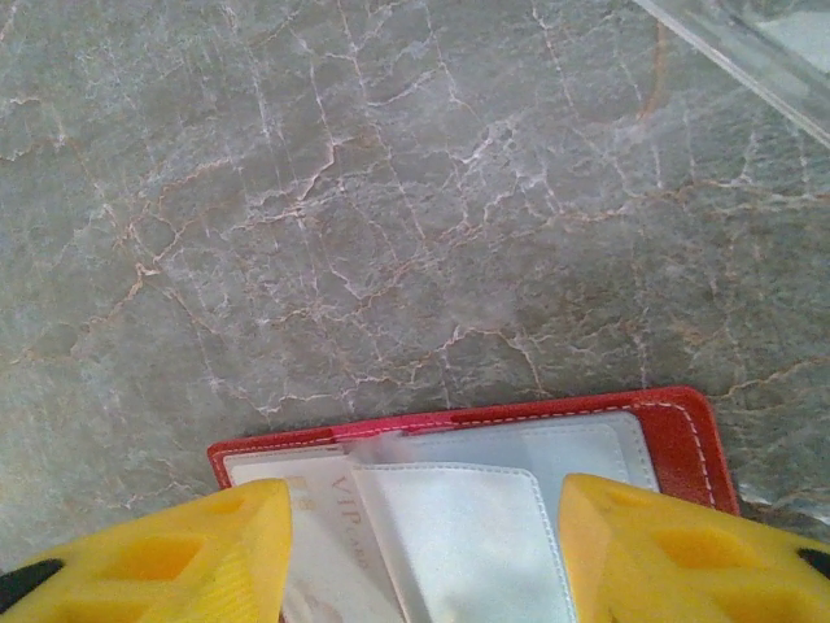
Q: What planar move lines the claw up with the red card holder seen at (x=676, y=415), no forward motion? Answer in centimetres. Answer in a sentence.
A: Go 5.2 cm right and 0.8 cm up.
